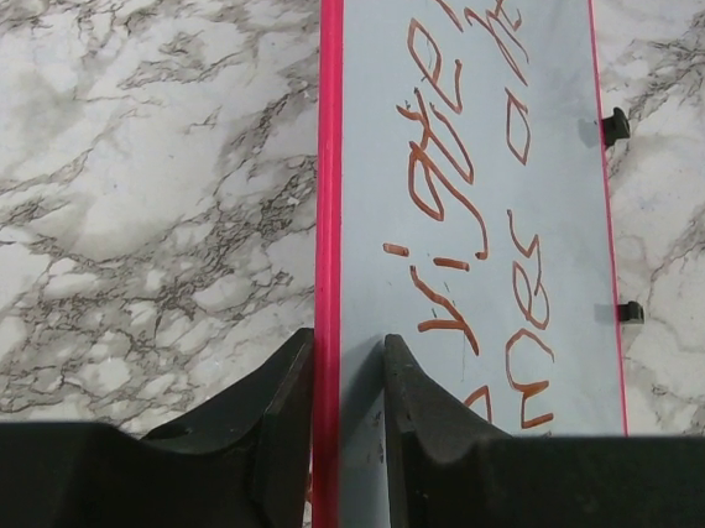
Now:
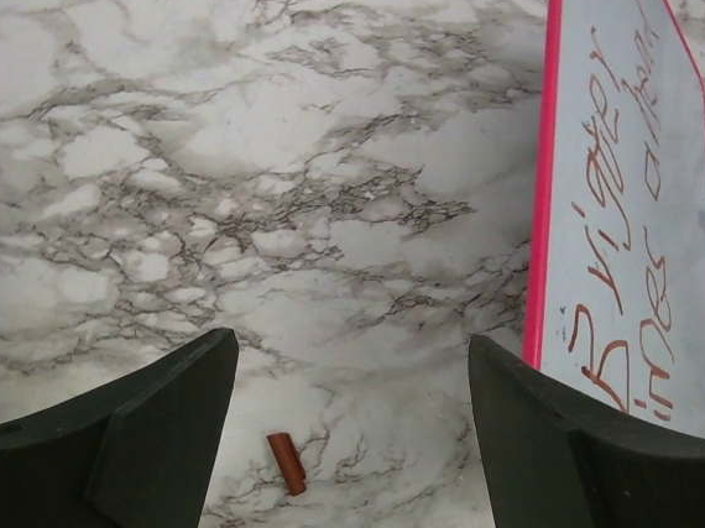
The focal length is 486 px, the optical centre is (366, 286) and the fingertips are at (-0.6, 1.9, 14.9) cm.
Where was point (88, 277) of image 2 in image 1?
[55, 411]
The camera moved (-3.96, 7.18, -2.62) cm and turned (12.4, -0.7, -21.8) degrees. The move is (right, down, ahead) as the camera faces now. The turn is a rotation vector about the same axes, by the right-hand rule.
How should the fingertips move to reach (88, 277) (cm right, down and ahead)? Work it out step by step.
Same point in image 1: (55, 411)
Lens distortion: small
Without the rotation = (55, 411) rotated by (-12.4, 0.7, 21.8) degrees = (1, 393)
Parallax in y = 393 − 277 = 116 px
Pixels from centre = 393 − 286 = 107 px
Depth = (focal length × move down − pixels from centre × move ahead) / parallax = (486 × 7.18 − 107 × (-2.62)) / 116 = (3489.48 − (-280.34)) / 116 = 3769.82 / 116 = 32.5 cm
Right of the camera ≈ -18.8 cm
Down from the camera ≈ -0.6 cm
From the fingertips = (right, down, depth) − fingertips = (-18.8, -0.6, 32.5) − (-0.6, 1.9, 14.9) = (-18.2, -2.5, 17.6) cm
Would closing now pinch that exact spot? no
